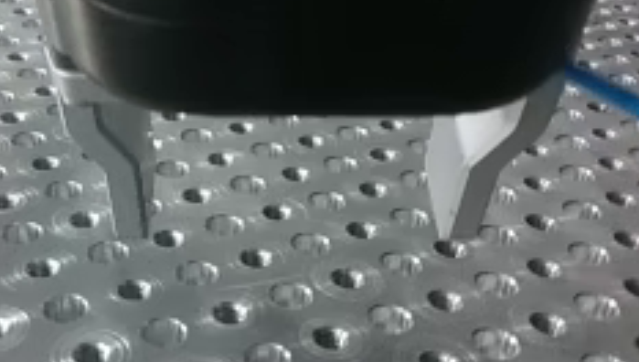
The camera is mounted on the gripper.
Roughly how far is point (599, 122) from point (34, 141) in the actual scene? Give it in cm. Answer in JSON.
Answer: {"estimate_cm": 16.8}
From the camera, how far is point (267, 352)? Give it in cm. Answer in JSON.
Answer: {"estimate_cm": 15.3}
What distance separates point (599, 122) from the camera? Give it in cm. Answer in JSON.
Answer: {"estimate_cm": 26.4}
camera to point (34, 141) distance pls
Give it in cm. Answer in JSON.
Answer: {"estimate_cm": 21.5}
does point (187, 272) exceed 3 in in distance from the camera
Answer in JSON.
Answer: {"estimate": true}
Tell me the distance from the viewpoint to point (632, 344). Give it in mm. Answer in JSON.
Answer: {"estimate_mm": 170}
